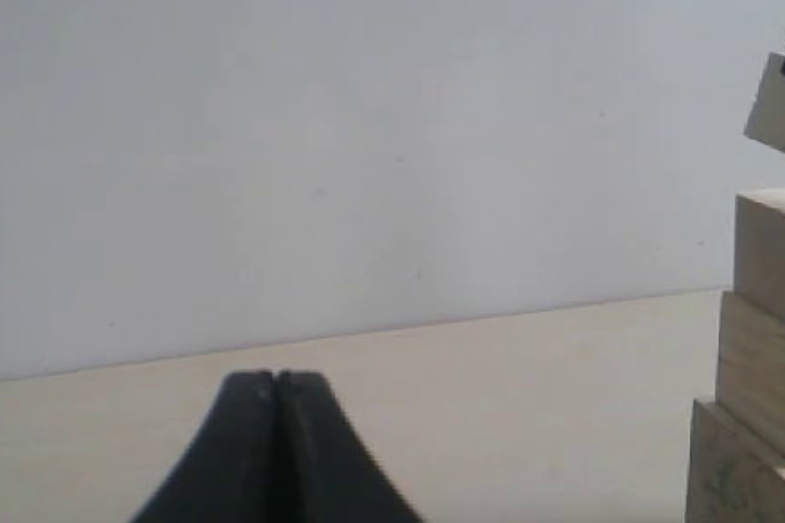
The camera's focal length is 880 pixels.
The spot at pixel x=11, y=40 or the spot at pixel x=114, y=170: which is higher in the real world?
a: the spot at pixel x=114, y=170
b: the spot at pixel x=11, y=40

b

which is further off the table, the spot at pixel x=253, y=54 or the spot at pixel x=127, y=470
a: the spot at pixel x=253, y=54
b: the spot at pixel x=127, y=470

a

